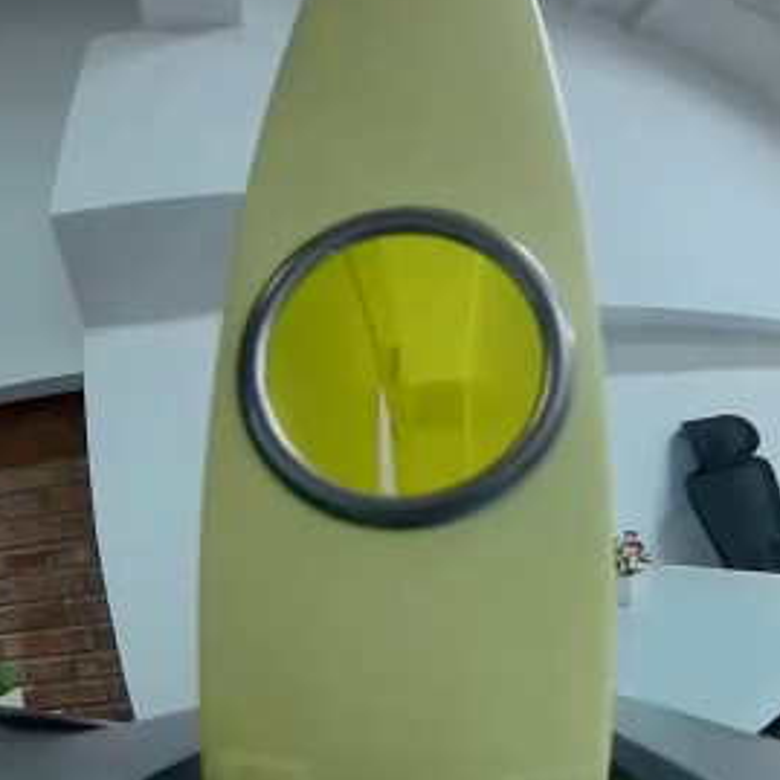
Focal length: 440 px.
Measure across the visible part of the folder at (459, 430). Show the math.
Actual size ≈ 5.9 cm
Endpoints: (210, 430), (607, 430)
Size in the image = 607 - 210 = 397 px
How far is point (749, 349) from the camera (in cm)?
158.8
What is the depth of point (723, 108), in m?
1.676
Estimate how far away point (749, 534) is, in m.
1.193
